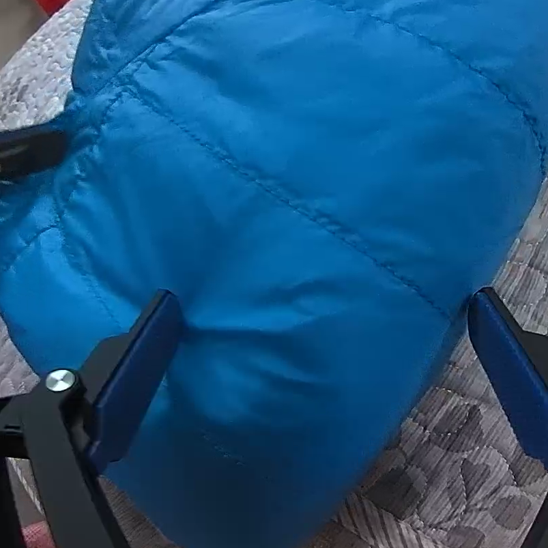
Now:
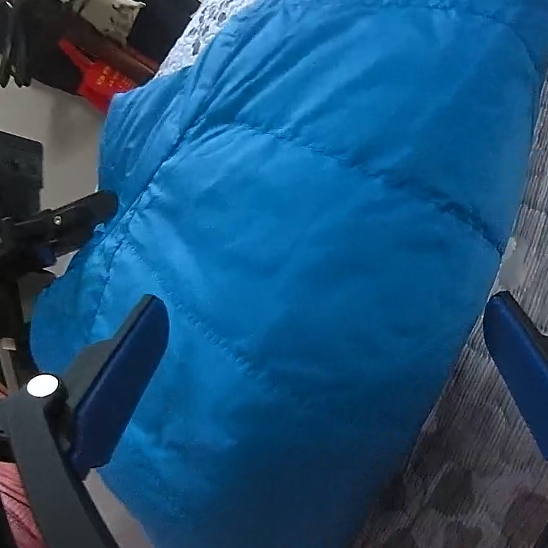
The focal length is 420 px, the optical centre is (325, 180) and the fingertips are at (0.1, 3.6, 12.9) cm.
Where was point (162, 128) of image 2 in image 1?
out of view
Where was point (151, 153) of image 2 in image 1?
[173, 7]
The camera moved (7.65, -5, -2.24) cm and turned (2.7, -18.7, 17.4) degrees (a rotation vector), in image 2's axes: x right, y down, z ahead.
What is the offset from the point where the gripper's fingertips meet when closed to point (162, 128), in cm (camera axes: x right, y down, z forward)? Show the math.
Match in image 1: out of view, so can't triangulate
Depth ≈ 22.7 cm
Right of the camera ≈ -9.4 cm
Down from the camera ≈ -3.0 cm
Offset = (right, down, depth) − fingertips = (-9.4, -3.0, 22.7) − (0.1, 3.6, 12.9) = (-9.5, -6.6, 9.8) cm
Between the fingers? no
